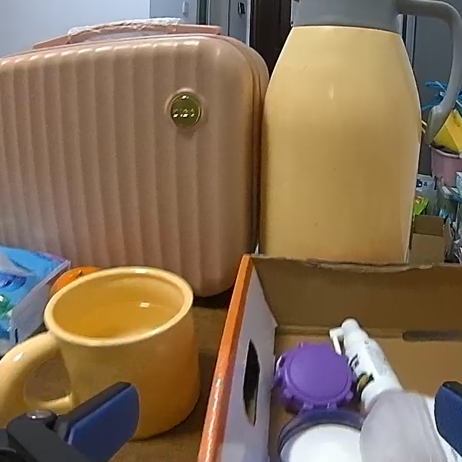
Question: i wonder if the purple lid located at [312, 377] is wider than 0.034 meters
A) Yes
B) No
Answer: A

Question: What is the true 3D distance from the peach case located at [80, 166] to the white bottle located at [374, 374]?
A) 0.30 meters
B) 0.20 meters
C) 0.14 meters
Answer: A

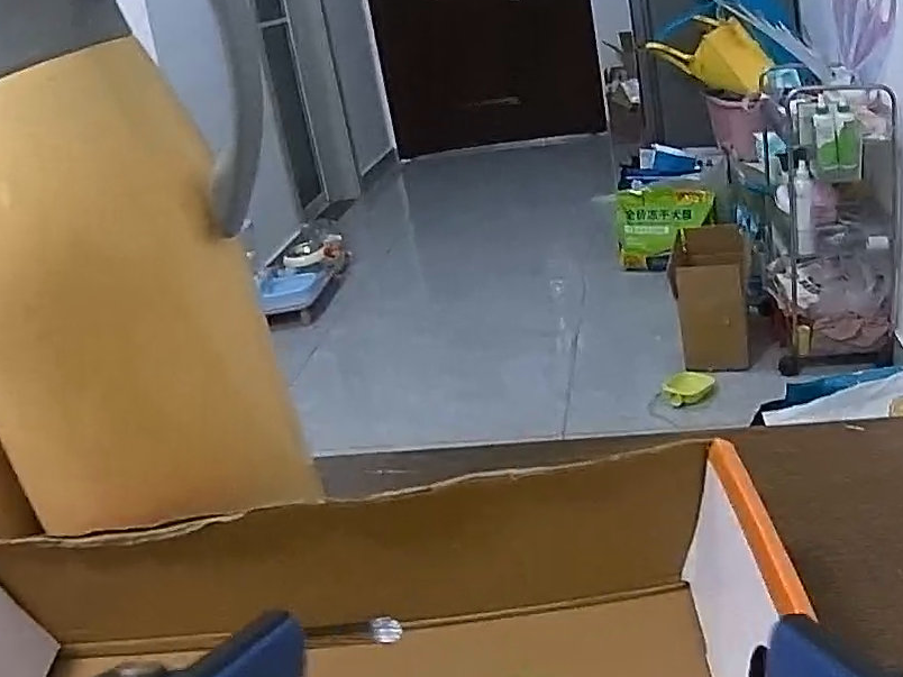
Question: i wonder if the cardboard box located at [708, 273] is wider than 0.41 meters
A) Yes
B) No
Answer: B

